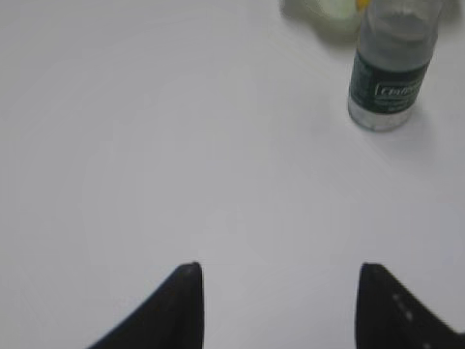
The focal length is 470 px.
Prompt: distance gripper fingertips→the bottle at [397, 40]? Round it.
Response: ~0.28 m

